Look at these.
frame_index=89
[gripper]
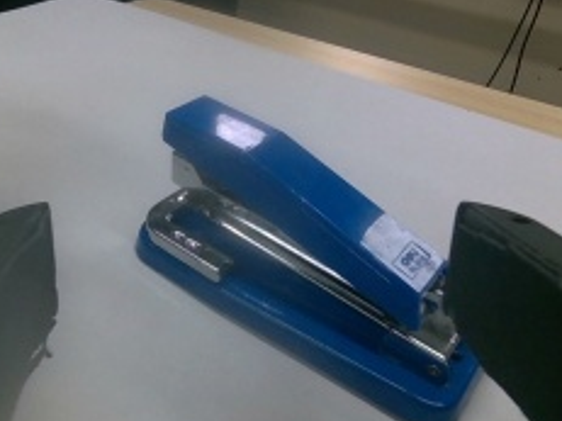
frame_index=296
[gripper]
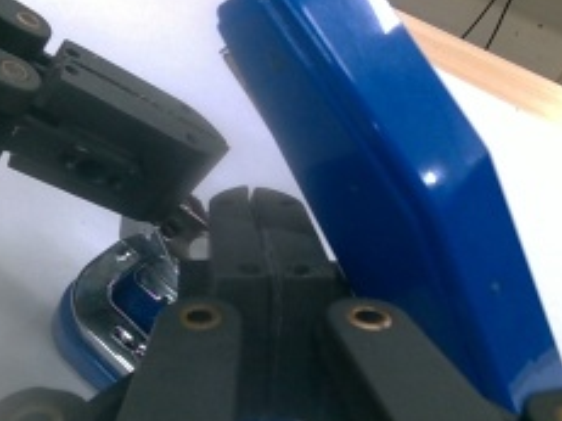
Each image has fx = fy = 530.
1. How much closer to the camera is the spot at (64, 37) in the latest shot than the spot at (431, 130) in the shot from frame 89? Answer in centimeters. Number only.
10.2
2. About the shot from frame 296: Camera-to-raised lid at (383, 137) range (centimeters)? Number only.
7.0
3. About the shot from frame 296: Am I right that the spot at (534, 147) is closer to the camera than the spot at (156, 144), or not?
no
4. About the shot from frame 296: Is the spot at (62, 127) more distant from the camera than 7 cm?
yes
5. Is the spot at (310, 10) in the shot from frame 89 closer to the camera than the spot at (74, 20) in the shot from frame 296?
no
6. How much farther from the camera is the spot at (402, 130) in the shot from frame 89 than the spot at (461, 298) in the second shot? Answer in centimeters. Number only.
24.9
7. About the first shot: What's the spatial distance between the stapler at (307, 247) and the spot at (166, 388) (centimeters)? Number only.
6.5
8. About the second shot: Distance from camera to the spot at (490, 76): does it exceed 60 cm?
no
